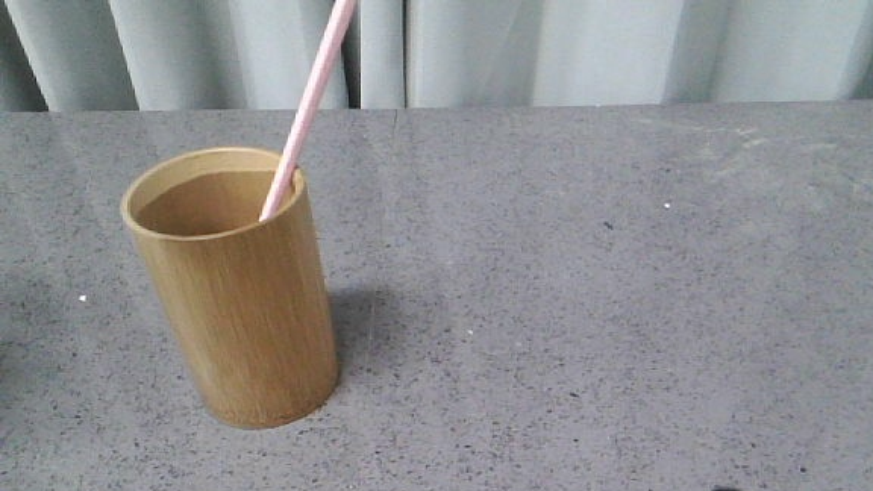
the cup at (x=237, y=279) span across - 7.8 centimetres
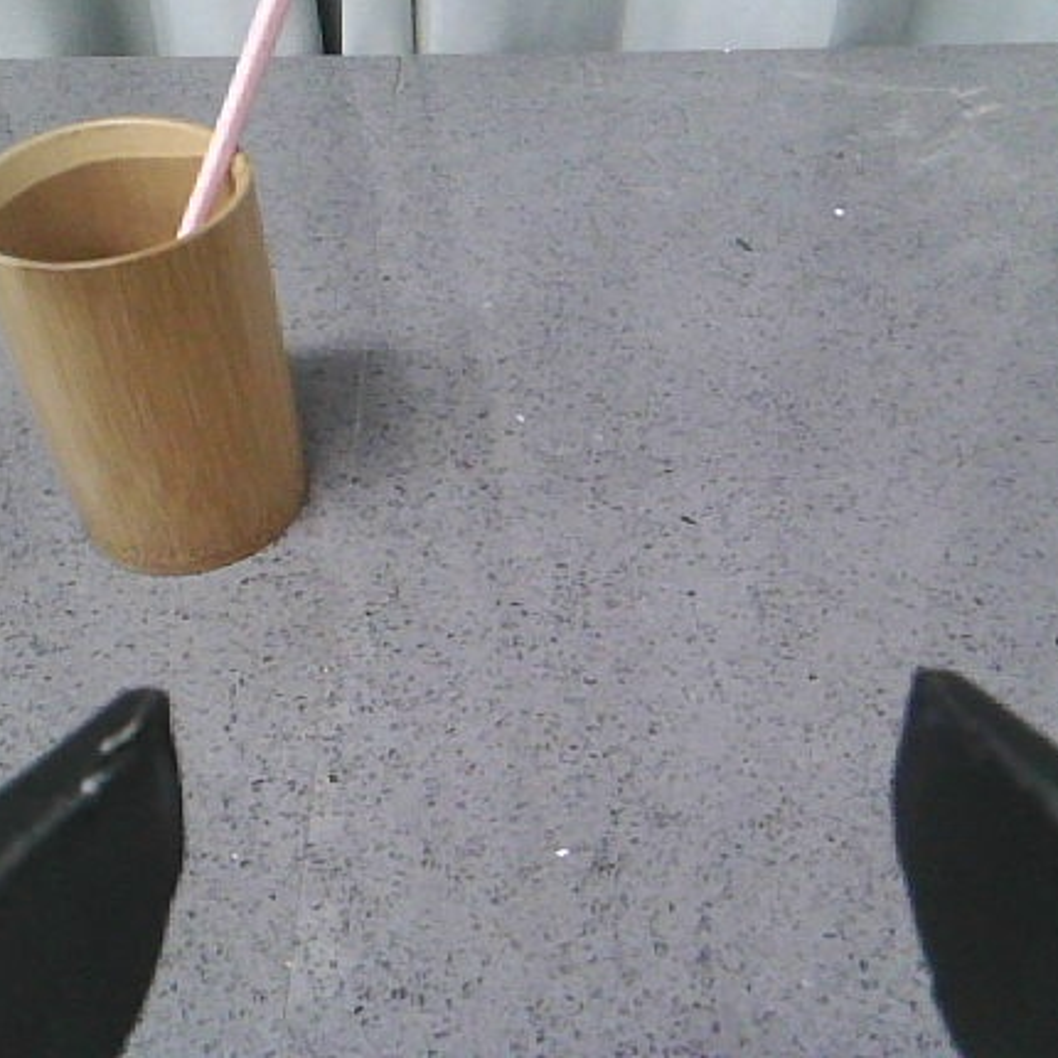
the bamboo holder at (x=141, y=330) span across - 7.8 centimetres
